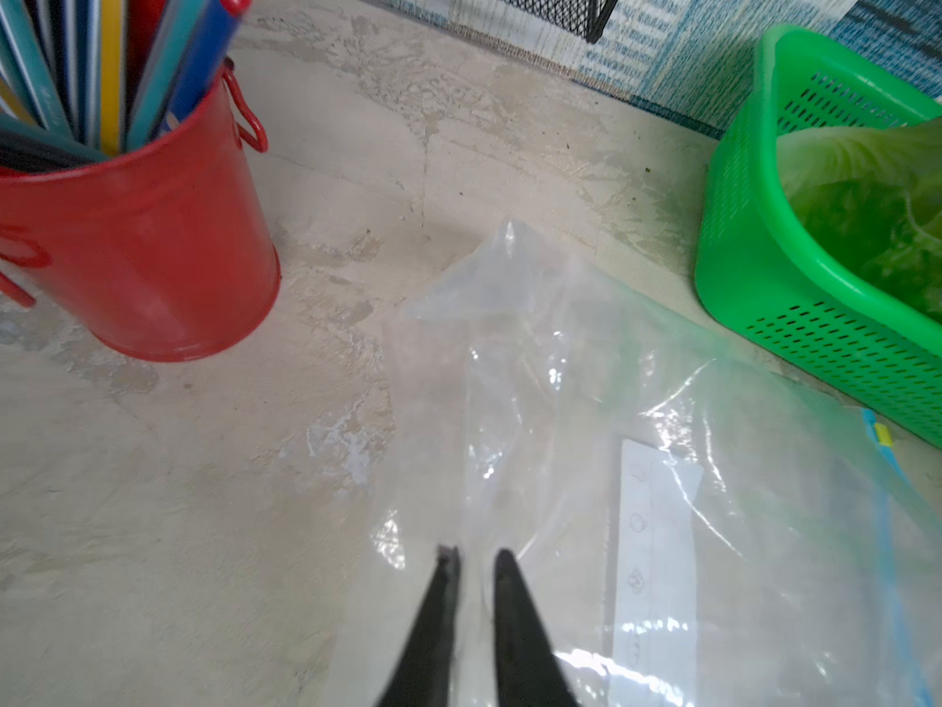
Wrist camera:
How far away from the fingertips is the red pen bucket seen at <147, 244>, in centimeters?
13.6 centimeters.
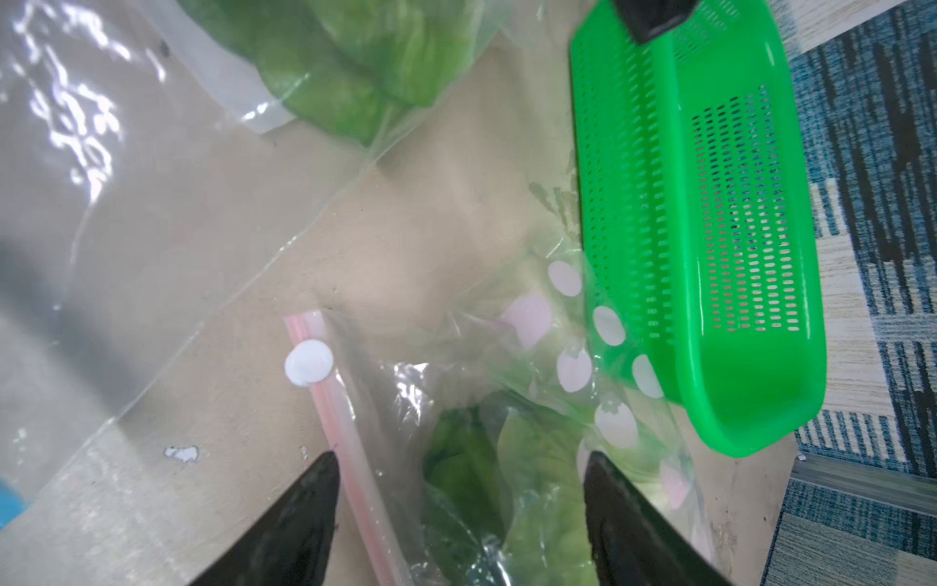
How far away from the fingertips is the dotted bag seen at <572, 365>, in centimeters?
11.2 centimeters.
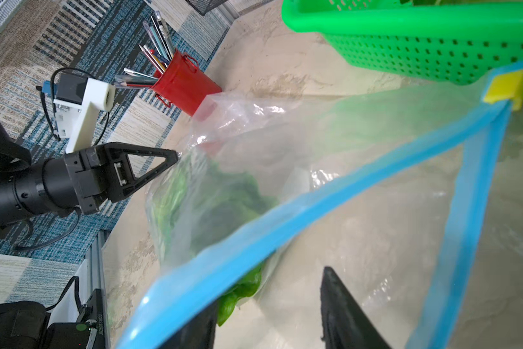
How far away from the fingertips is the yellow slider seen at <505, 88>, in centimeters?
14.4 centimeters.
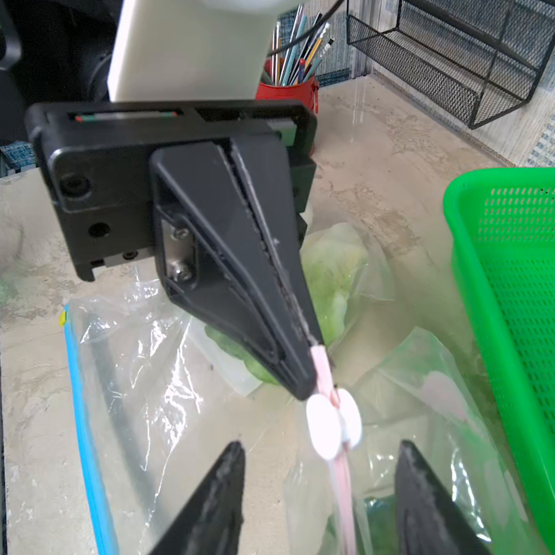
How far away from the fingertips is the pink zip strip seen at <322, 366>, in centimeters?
2.6 centimeters.
